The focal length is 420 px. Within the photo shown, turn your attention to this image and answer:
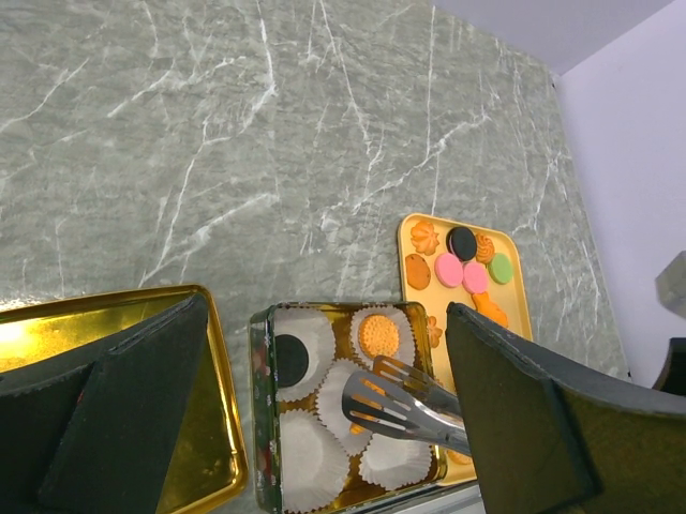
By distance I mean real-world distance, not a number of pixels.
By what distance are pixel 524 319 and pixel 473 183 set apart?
0.209m

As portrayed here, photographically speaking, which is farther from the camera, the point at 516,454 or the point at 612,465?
the point at 516,454

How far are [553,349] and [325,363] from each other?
40.2cm

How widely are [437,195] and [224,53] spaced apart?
0.315 m

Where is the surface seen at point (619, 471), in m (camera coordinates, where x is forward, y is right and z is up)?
(0.059, 0.039, -0.030)

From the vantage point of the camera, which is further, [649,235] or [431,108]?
[649,235]

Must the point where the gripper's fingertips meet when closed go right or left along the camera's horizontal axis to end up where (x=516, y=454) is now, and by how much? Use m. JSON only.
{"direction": "right", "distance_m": 0.044}

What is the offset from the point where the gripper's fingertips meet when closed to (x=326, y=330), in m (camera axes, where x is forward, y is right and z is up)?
(0.251, -0.008, -0.049)

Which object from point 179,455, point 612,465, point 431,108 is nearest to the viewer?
point 612,465

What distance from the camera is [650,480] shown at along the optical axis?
0.183 ft

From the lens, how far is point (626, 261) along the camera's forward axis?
78.2 cm

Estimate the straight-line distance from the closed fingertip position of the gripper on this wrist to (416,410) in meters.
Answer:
0.205

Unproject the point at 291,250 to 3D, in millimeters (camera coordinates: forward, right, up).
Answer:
(427, -51, 10)

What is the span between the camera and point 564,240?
0.716 metres

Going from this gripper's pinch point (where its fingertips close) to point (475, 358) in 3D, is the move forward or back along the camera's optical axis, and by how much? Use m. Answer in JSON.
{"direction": "back", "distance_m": 0.033}

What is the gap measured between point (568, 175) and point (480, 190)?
28.1cm

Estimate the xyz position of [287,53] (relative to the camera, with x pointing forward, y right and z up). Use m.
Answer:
(0.496, -0.064, 0.246)

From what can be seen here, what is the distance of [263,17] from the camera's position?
1.608ft

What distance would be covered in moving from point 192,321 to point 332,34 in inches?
20.41

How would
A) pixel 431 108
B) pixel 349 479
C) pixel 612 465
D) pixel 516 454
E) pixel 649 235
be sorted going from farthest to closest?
pixel 649 235, pixel 431 108, pixel 349 479, pixel 516 454, pixel 612 465

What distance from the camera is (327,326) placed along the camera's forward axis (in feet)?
1.318

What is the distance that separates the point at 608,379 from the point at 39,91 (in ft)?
1.412

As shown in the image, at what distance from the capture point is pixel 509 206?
654 millimetres

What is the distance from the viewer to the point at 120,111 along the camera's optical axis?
1.223 ft

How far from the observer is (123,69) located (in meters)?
0.385

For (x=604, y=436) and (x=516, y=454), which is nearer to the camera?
(x=604, y=436)

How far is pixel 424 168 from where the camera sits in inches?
22.49
